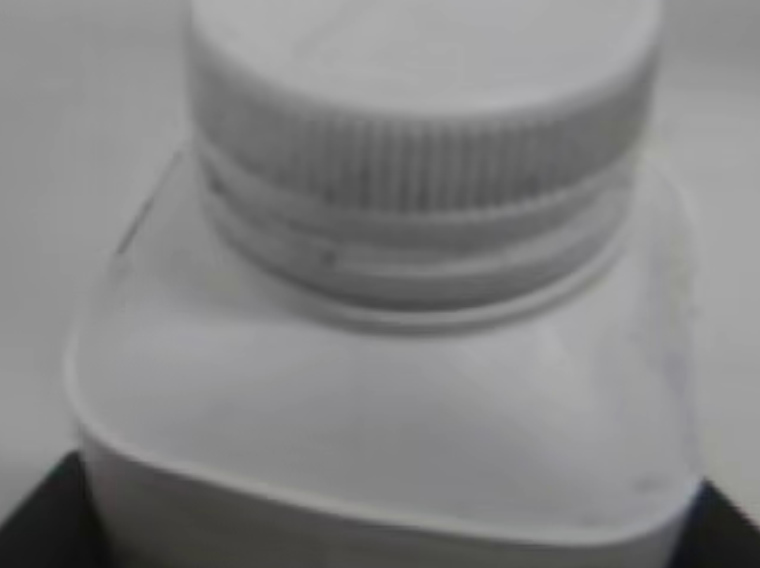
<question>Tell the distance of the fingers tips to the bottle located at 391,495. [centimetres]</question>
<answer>Looks like 3.1 centimetres.</answer>
